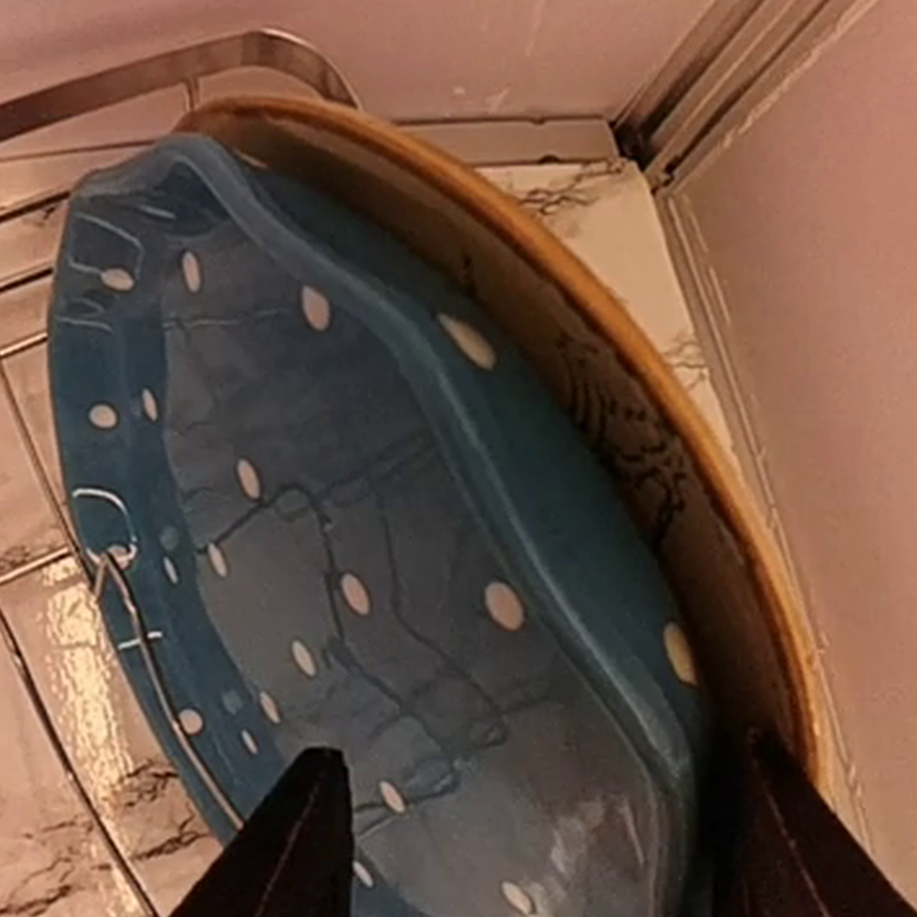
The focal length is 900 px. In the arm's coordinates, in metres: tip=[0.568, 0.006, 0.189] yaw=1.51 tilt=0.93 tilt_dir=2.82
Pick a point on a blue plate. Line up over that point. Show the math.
Blue plate: pixel (358, 542)
Spot straight below the gripper: (438, 771)
Offset right in the image ≈ -0.014 m
Offset up in the image ≈ 0.034 m
Image right, in the arm's axes = (cos(yaw), sin(yaw)) = (cos(1.51), sin(1.51)) = (0.061, 0.998)
Image up, in the arm's axes = (-sin(yaw), cos(yaw)) = (-0.998, 0.061)
Move = offset right * image right + offset up * image up = -0.014 * (0.061, 0.998) + 0.034 * (-0.998, 0.061) = (-0.035, -0.012) m
Target = tip + move = (0.568, 0.006) + (-0.035, -0.012) = (0.533, -0.006) m
Distance to move = sqrt((-0.035)^2 + (-0.012)^2) = 0.037 m
Lined up before the move (within 0.02 m)? 0.037 >= 0.02, so no
